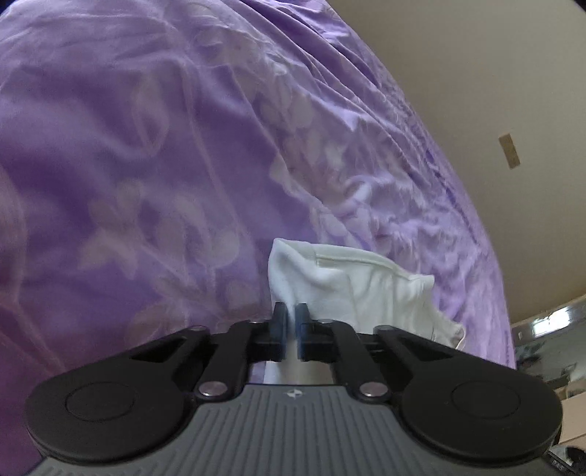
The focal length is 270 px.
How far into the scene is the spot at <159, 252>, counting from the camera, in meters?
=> 0.126
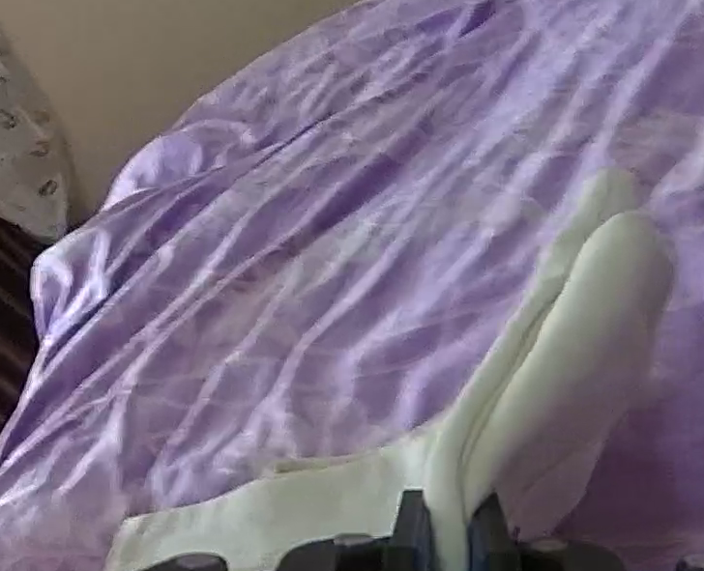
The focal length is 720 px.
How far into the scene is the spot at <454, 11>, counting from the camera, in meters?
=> 0.804
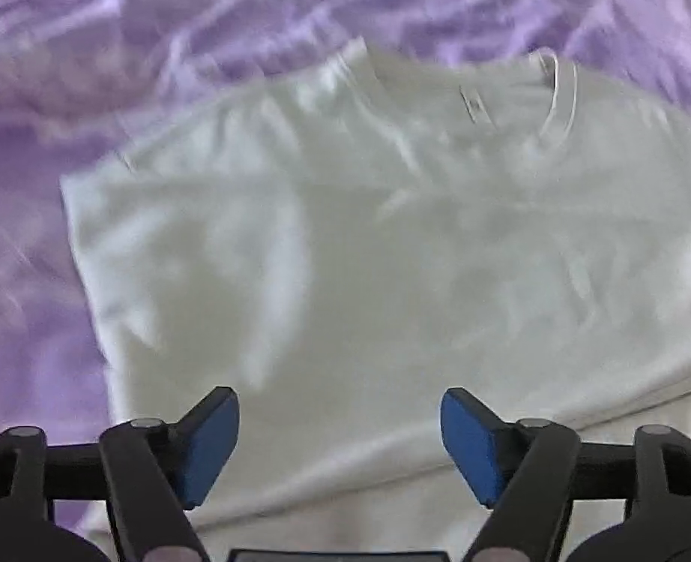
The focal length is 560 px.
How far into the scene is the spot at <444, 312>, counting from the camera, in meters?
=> 0.281
